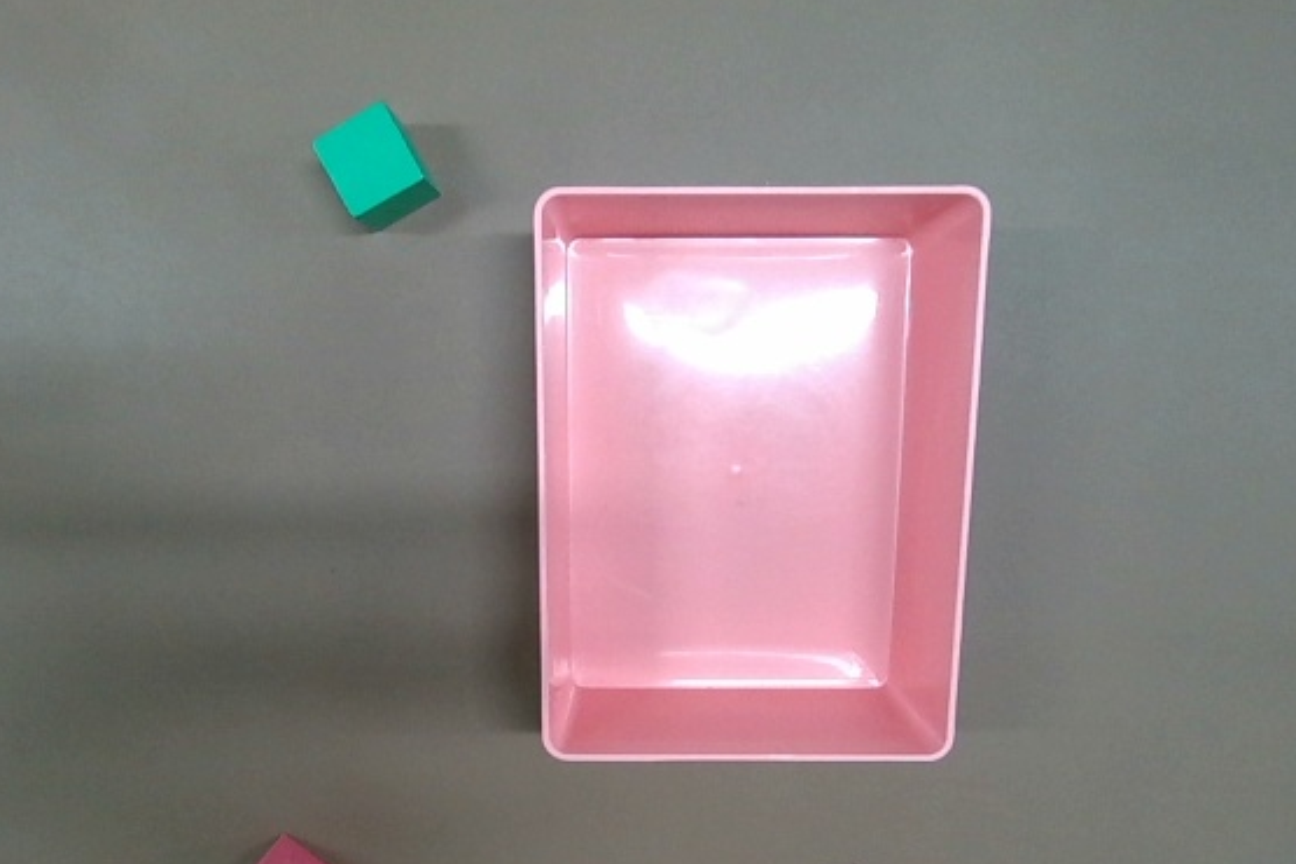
Query: Could you tell me the width of the green cube?
A. 1 cm
B. 3 cm
C. 5 cm
Result: C
Query: What distance is the pink tray from the camera at?
A. 24 cm
B. 51 cm
Result: B
Query: How far is the green cube from where the picture was taken?
A. 82 cm
B. 52 cm
Result: B
